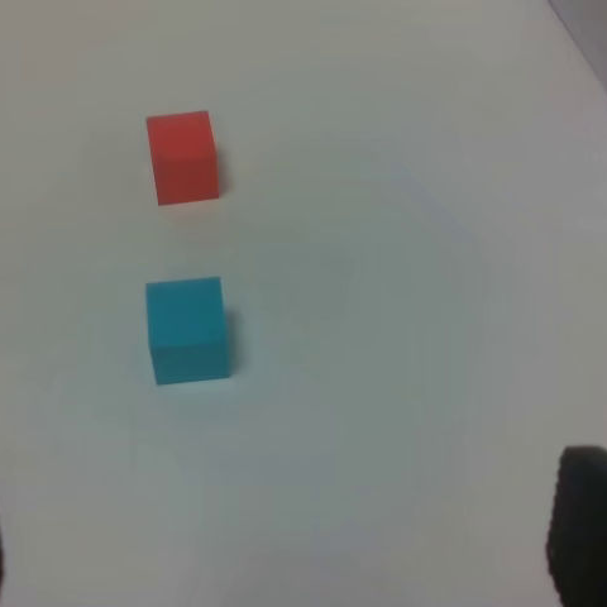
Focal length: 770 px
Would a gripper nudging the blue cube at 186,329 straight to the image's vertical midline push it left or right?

right

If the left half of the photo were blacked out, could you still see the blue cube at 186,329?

no

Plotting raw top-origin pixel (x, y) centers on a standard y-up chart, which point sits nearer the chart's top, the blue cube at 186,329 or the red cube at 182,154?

the blue cube

